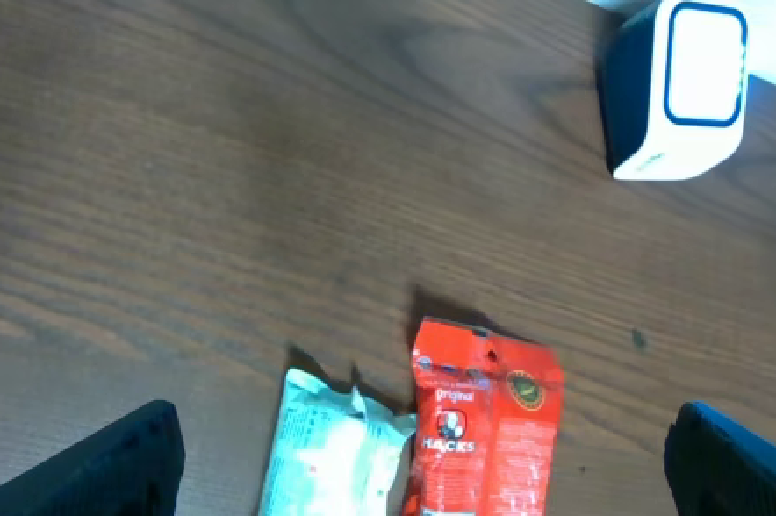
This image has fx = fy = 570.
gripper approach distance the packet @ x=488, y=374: 21 centimeters.
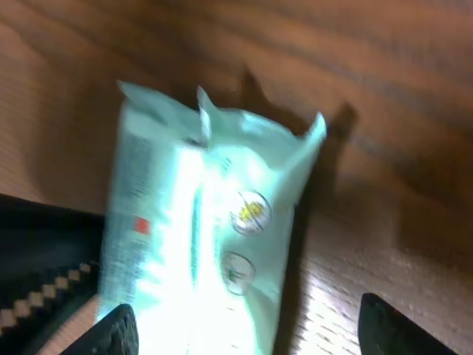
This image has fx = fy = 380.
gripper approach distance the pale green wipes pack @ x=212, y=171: 4 centimeters.
